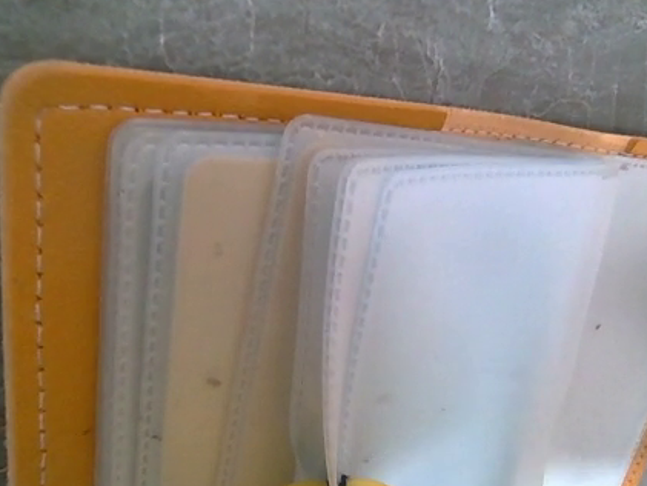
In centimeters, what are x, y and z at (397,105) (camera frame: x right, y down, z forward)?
(1.0, -1.9, 8.7)

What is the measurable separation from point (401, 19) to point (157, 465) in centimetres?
7.0

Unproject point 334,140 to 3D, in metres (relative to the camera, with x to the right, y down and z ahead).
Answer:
(0.001, -0.012, 0.076)

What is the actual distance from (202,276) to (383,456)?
0.157 ft

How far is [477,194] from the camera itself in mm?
88

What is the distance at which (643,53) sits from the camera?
0.116 m

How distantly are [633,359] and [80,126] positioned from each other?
0.436ft

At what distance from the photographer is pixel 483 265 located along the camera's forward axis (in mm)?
94

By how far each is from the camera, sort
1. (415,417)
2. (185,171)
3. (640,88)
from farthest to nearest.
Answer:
1. (640,88)
2. (415,417)
3. (185,171)

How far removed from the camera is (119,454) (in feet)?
0.252

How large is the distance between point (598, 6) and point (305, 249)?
2.78 inches

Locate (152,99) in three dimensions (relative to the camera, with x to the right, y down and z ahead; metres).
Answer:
(-0.019, -0.016, 0.069)

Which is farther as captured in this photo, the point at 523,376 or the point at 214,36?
the point at 523,376

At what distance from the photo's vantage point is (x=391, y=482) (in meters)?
0.103

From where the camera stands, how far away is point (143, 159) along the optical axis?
0.214 ft

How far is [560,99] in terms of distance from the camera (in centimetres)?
10.9

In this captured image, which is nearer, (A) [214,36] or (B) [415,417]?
(A) [214,36]

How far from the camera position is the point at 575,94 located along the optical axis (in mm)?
110

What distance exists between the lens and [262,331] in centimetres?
7.8

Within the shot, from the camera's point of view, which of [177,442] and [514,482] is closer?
[177,442]

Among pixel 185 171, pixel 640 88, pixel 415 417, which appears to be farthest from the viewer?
pixel 640 88

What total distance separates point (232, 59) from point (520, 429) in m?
0.088
